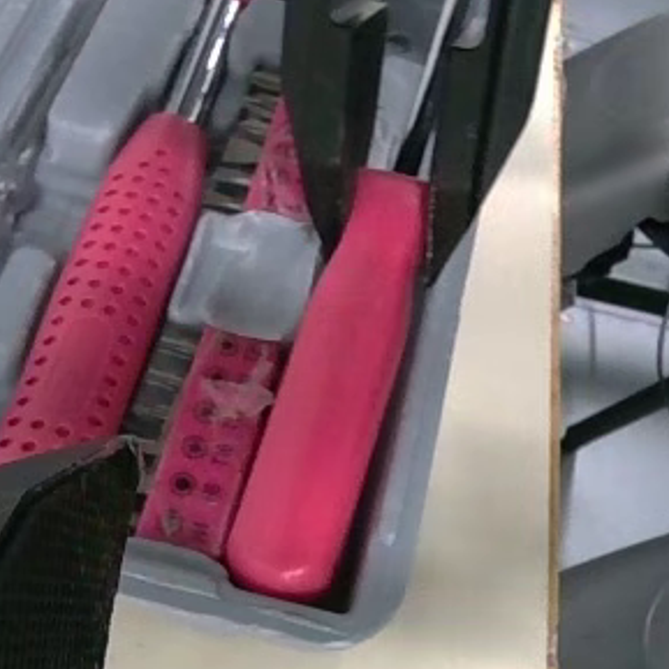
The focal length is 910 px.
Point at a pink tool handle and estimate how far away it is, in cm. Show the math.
Location: (304, 489)
Edges: (269, 593), (407, 178)
Span in the image = sqrt((407 - 269)^2 + (593 - 178)^2) = 437 px
Real span: about 8.6 cm
Distance = focal length * real span / span in the image = 910 * 8.6 / 437 = 17.9 cm
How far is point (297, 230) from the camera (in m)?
0.199
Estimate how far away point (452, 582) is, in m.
0.185
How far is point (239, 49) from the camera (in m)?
0.225
